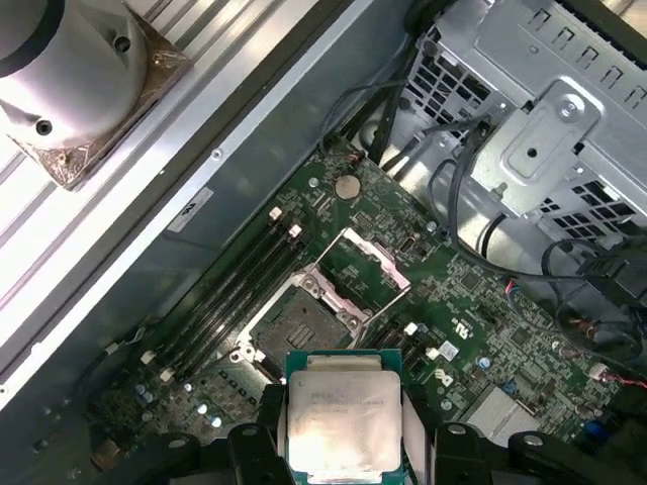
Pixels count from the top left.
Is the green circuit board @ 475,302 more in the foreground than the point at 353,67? No
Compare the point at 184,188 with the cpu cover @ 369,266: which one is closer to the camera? point at 184,188
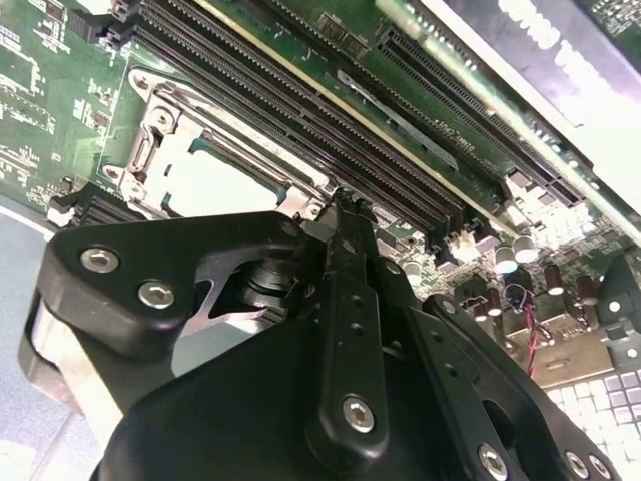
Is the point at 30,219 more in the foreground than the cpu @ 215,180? No
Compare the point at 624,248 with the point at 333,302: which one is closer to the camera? point at 333,302
